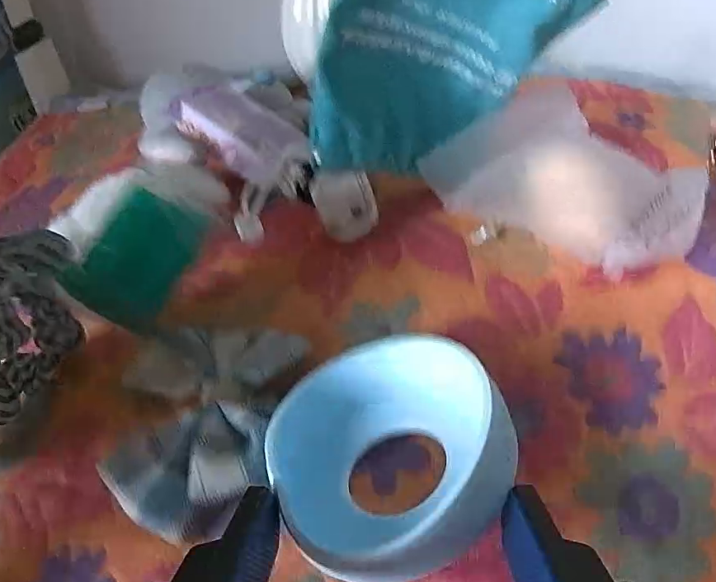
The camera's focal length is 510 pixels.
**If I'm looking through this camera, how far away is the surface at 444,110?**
It's roughly 215mm from the lens.

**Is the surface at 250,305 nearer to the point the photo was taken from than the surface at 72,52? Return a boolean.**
true

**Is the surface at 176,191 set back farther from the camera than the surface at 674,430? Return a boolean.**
true

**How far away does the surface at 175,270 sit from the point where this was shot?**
184mm or so.

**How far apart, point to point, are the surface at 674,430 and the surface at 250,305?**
167mm

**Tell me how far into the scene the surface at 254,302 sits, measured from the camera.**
210mm.

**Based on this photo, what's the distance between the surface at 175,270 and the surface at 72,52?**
About 514mm, straight-line.

